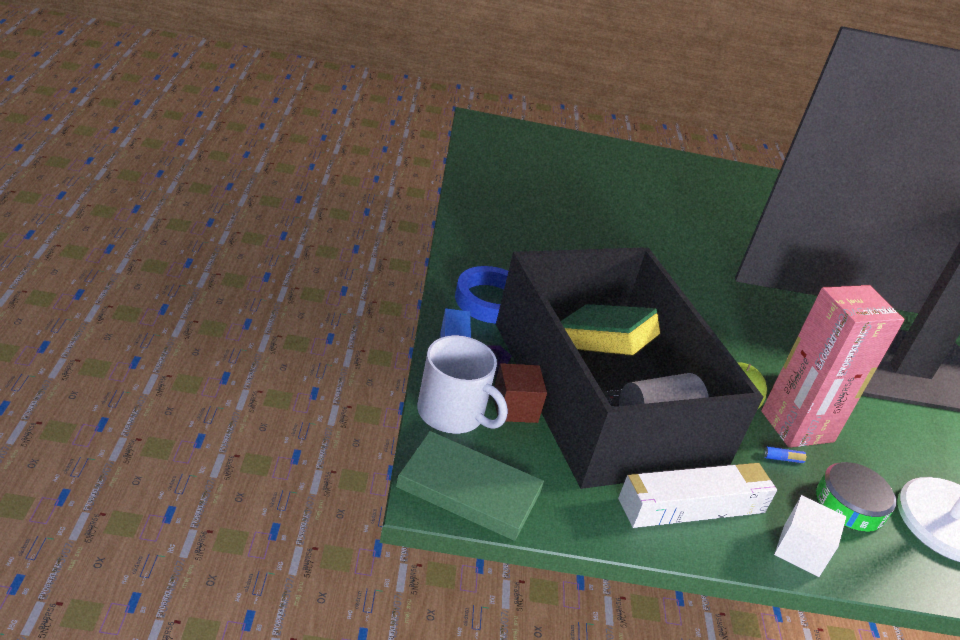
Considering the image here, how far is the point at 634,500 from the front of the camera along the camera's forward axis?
1052mm

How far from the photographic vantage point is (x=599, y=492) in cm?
109.2

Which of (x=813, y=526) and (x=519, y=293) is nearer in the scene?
(x=813, y=526)

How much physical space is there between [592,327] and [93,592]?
3.606 feet

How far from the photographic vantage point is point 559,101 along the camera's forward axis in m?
3.793

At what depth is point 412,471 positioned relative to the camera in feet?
3.402

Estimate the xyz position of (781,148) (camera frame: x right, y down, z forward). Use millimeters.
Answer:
(1207, -687, 3837)

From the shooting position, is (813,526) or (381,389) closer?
(813,526)

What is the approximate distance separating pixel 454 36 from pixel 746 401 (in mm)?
2839

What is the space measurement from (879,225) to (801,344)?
214 mm

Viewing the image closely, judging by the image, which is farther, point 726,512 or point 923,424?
point 923,424

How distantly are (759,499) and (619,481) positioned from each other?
15.9cm

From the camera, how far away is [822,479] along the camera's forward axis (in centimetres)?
114.2

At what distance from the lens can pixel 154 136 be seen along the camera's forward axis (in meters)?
3.020

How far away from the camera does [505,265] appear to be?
1.425 meters

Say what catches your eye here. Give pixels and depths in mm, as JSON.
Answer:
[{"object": "box", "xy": [470, 485], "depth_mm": 1036}, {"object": "sponge", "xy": [612, 328], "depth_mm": 1176}]

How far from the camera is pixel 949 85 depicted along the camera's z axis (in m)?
1.138

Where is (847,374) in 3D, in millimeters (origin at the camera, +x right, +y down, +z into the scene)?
(442, 65, 1152)
